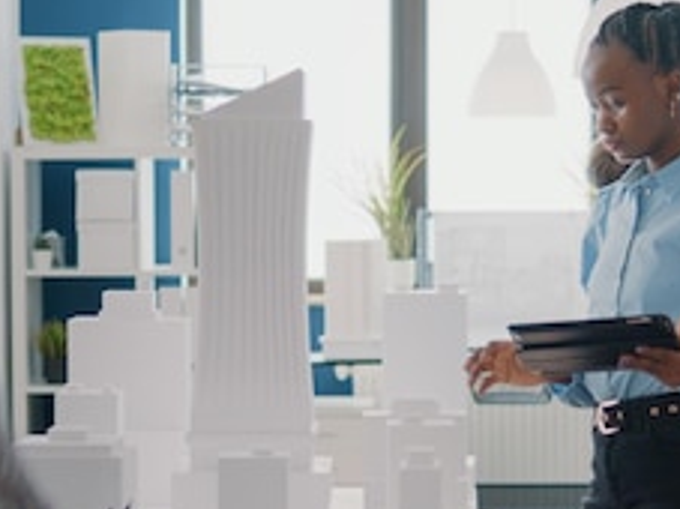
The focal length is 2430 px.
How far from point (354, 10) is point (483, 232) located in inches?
33.2

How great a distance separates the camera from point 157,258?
7.75 metres

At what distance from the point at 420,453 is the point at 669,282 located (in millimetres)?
525

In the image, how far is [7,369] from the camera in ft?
24.4

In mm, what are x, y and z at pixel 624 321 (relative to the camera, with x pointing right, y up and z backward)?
(372, -88, -3167)

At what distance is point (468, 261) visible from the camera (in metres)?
7.60

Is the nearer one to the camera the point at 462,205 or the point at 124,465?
the point at 124,465

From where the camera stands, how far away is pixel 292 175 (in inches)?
131

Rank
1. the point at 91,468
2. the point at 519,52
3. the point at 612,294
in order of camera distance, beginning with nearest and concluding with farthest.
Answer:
the point at 91,468, the point at 612,294, the point at 519,52

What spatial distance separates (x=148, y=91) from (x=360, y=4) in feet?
2.81

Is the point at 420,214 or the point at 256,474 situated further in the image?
the point at 420,214

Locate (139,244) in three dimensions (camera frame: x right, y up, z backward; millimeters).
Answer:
(-598, 30, -7352)

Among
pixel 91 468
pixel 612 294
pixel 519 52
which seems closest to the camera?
pixel 91 468

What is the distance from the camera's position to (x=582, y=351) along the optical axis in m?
3.19

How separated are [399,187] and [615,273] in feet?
13.6

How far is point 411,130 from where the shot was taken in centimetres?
782

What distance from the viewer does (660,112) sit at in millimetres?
3393

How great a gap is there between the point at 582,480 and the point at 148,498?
4.22 meters

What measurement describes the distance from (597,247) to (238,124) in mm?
679

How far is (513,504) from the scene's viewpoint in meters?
7.67

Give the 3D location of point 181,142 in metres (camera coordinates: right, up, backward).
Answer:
(-0.47, 0.34, -7.37)

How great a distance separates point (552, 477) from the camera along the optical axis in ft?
25.1

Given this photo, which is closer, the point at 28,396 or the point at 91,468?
the point at 91,468
